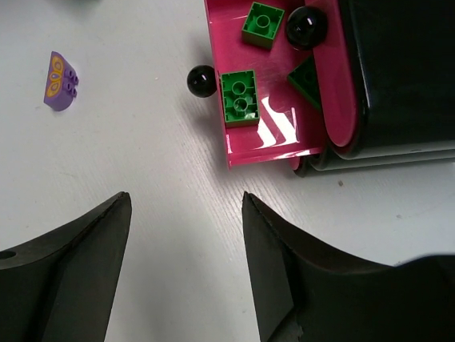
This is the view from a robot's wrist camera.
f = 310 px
- Which word wrongly describes where the purple lego at x=63, y=80 is relative to the green lego at x=264, y=20, right or left?
A) right
B) left
- A) right
- To close the gap between the green lego at x=264, y=20 and the purple lego at x=63, y=80 by moving only the purple lego at x=63, y=80, which way should the arm slide it in the image, left or right?
A) left
B) right
- B) right
- If you cropped rows off the top of the photo one at a time, which of the green lego at x=264, y=20 or the purple lego at x=63, y=80 would disappear first?
A) the green lego
B) the purple lego
- A) the green lego
